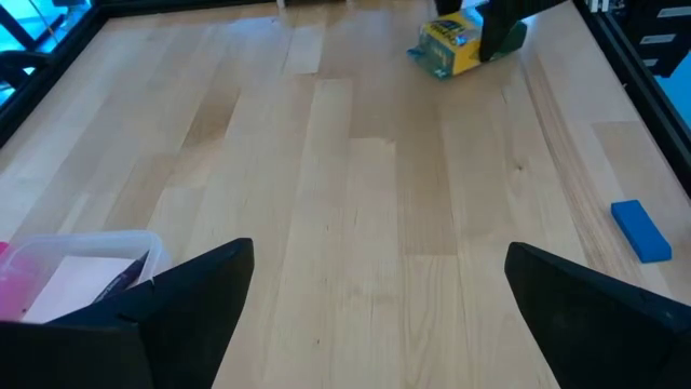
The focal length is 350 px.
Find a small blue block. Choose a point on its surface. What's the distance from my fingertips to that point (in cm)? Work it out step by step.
Where the fingertips would meet: at (381, 259), depth ~ 11.0 cm
Small blue block: at (641, 229), depth ~ 26.6 cm
Ahead = object depth - fingertip depth = 26.6 - 11.0 = 15.6 cm
Right of the fingertips ~ 21.6 cm
Down from the fingertips ~ 0.5 cm
Total distance = sqrt(ahead**2 + right**2 + down**2) = sqrt(15.6**2 + 21.6**2 + 0.5**2) = 26.6 cm
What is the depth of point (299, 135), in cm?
37.8
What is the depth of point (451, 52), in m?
0.374
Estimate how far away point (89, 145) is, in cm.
41.1
